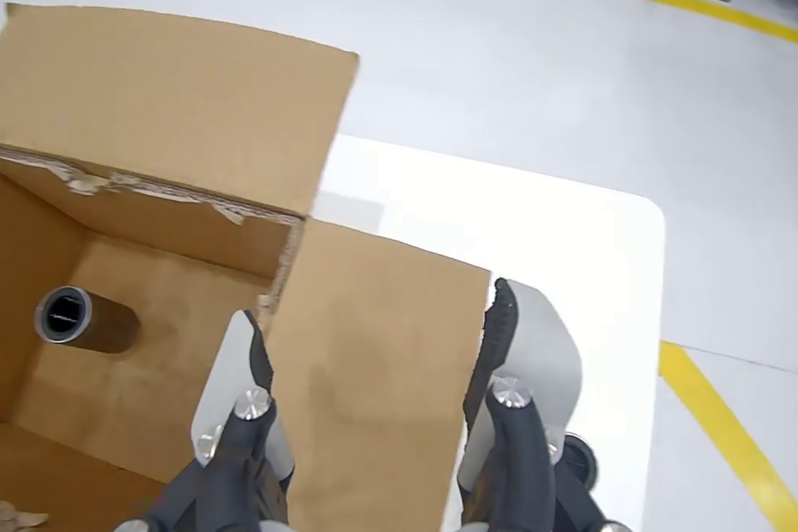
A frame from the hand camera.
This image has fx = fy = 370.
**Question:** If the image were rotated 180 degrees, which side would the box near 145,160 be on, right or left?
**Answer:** Right

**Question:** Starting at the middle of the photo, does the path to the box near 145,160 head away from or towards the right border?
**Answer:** Away from

